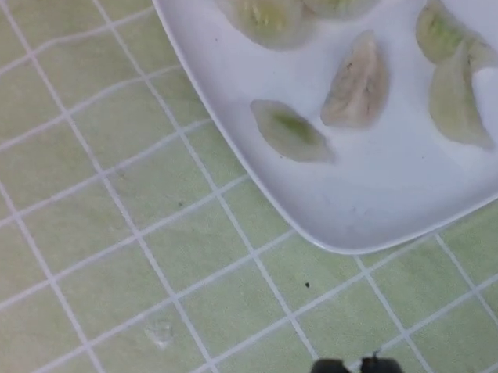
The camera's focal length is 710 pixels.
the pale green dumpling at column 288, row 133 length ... 5 cm
